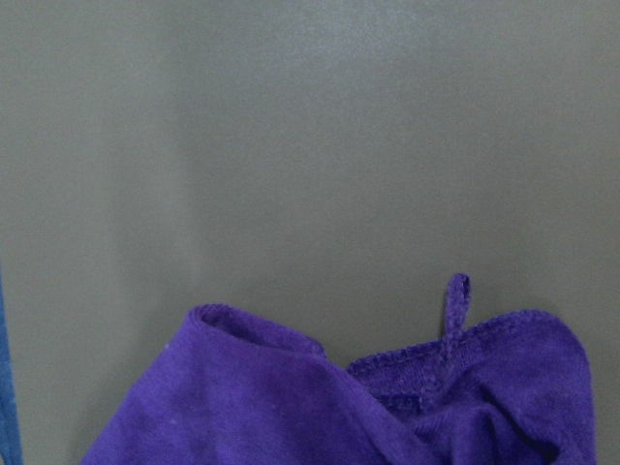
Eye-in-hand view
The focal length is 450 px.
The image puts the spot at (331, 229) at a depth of 6.9 inches.
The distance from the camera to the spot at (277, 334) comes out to 6.8 inches.
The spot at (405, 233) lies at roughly 6.8 inches from the camera.
